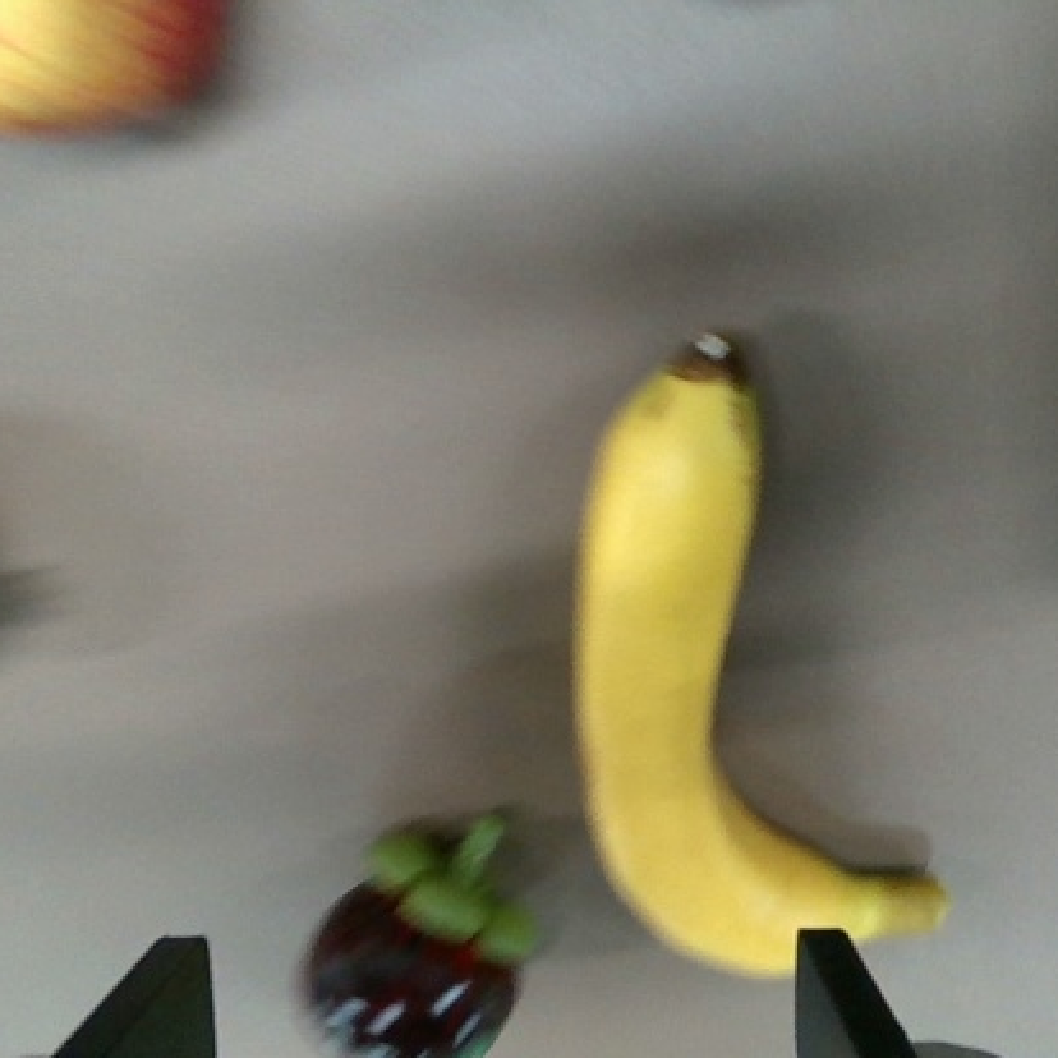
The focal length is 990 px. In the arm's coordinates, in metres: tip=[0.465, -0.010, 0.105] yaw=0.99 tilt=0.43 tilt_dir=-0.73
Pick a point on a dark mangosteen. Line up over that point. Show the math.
Dark mangosteen: pixel (417, 964)
Spot straight below the gripper: (559, 609)
Error right in the picture: about -0.036 m
Error up in the picture: about -0.085 m
Picture right, in the arm's axes = (cos(yaw), sin(yaw)) = (cos(0.99), sin(0.99)) = (0.549, 0.836)
Picture up, in the arm's axes = (-sin(yaw), cos(yaw)) = (-0.836, 0.549)
Move = error right * picture right + error up * picture up = -0.036 * (0.549, 0.836) + (-0.085) * (-0.836, 0.549) = (0.051, -0.077) m
Goal = tip + move = (0.465, -0.010) + (0.051, -0.077) = (0.516, -0.087) m
Length of the move = sqrt(0.051^2 + (-0.077)^2) = 0.092 m
Lined up before moving (within 0.02 m)? 0.092 >= 0.02, so no
